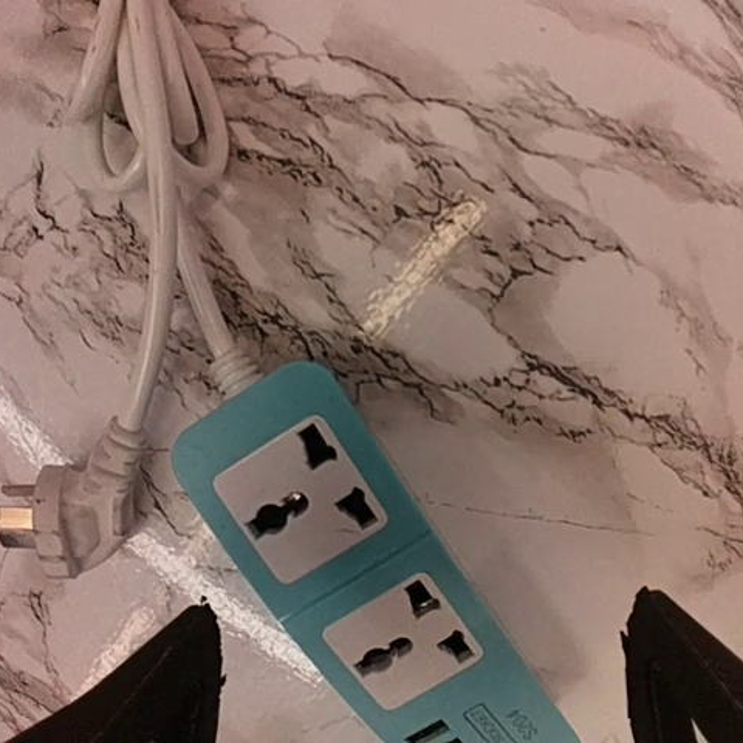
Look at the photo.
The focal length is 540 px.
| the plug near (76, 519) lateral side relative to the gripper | Left |
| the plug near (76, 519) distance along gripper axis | 31 mm |
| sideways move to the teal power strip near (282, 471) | Left 33 mm |
